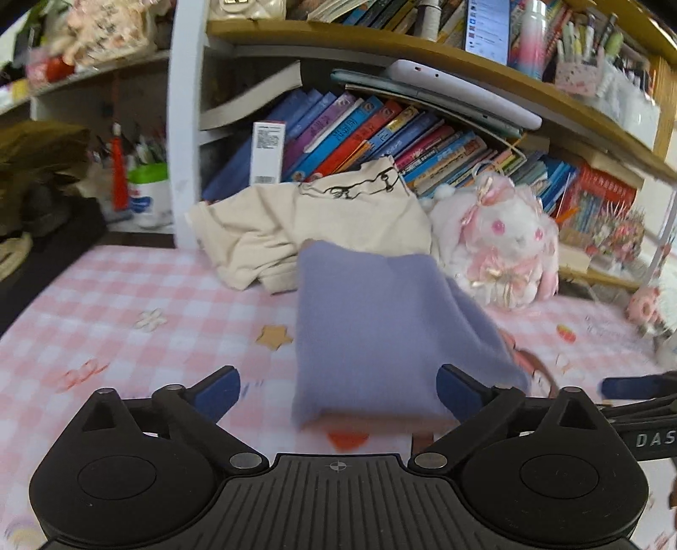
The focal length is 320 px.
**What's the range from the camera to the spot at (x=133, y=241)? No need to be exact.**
0.43 metres

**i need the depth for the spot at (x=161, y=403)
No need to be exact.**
0.08 metres

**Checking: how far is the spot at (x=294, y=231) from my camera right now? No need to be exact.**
0.38 metres

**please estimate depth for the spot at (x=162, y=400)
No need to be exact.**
0.08 metres

